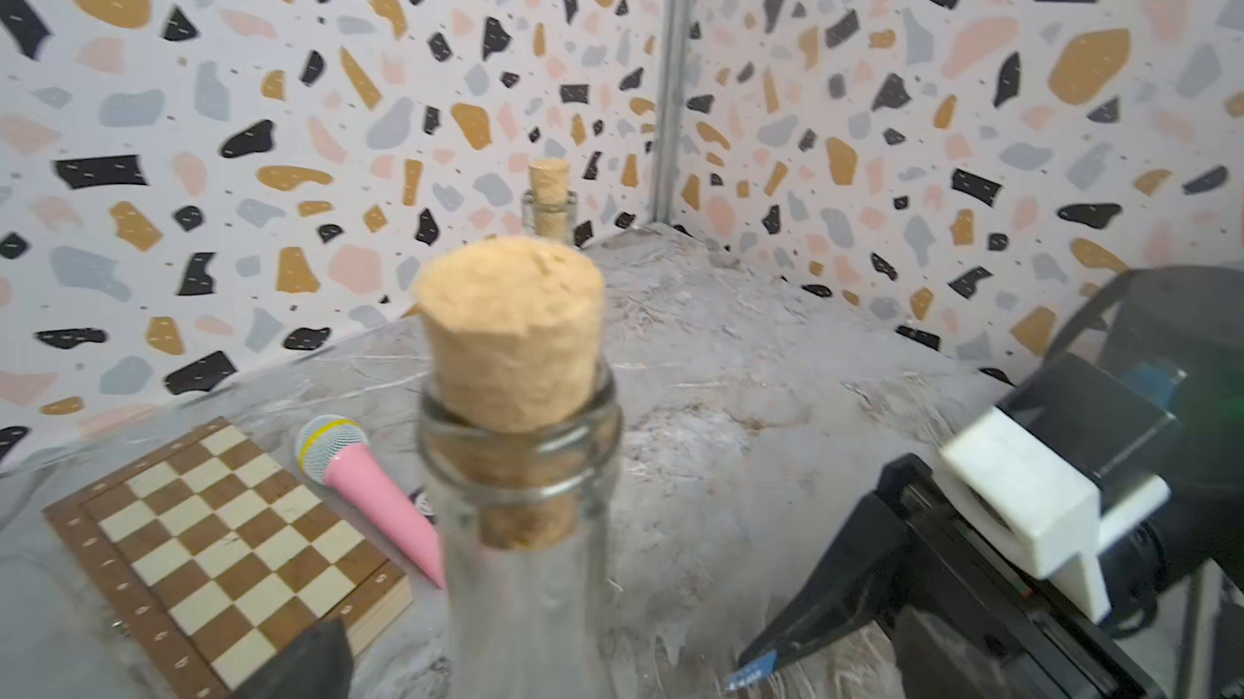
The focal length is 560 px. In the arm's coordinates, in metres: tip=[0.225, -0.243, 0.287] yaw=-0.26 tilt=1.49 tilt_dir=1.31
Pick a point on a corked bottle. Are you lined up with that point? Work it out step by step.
Corked bottle: at (547, 198)
Where the gripper would land if lowered straight down: below the picture
Error right in the picture ≈ -0.040 m
Error up in the picture ≈ 0.226 m
Picture right, in the arm's axes = (cos(yaw), sin(yaw)) = (cos(-0.26), sin(-0.26)) = (0.966, -0.257)
Picture up, in the arm's axes = (-sin(yaw), cos(yaw)) = (0.257, 0.966)
Move = error right × picture right + error up × picture up = -0.040 × (0.966, -0.257) + 0.226 × (0.257, 0.966) = (0.019, 0.229) m
New position = tip + move = (0.225, -0.243) + (0.019, 0.229) = (0.244, -0.014) m
Distance to move = √(0.019² + 0.229²) = 0.230 m
Lined up (within 0.02 m)? 0.230 ≥ 0.02, so no
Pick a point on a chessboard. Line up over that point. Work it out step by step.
Chessboard: at (219, 556)
Where the gripper would land if lowered straight down: below the picture
Error right in the picture ≈ -0.254 m
Error up in the picture ≈ 0.188 m
Picture right, in the arm's axes = (cos(yaw), sin(yaw)) = (cos(-0.26), sin(-0.26)) = (0.966, -0.257)
Picture up, in the arm's axes = (-sin(yaw), cos(yaw)) = (0.257, 0.966)
Move = error right × picture right + error up × picture up = -0.254 × (0.966, -0.257) + 0.188 × (0.257, 0.966) = (-0.197, 0.247) m
New position = tip + move = (0.225, -0.243) + (-0.197, 0.247) = (0.028, 0.004) m
Distance to move = √((-0.197)² + 0.247²) = 0.316 m
Already lined up (within 0.02 m)? 0.316 ≥ 0.02, so no
